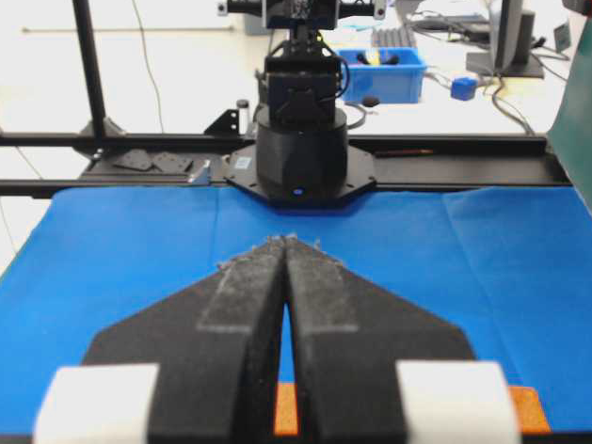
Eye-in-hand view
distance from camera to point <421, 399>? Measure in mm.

~77 mm

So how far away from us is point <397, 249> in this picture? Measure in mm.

~739 mm

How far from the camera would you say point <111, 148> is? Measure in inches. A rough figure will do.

~41 in

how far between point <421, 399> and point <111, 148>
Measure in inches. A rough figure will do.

~40 in

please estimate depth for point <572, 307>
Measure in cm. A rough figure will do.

~64 cm

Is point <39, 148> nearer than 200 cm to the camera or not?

yep

